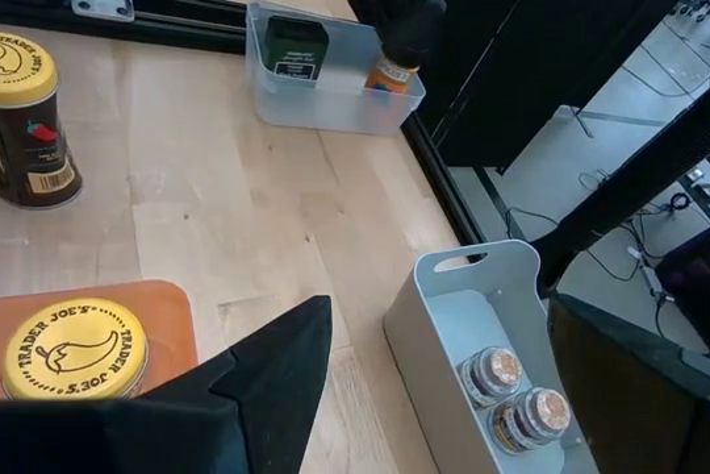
Please say distance from gripper finger tip until the yellow-lidded jar. In cm, please. Digits only. 16.2
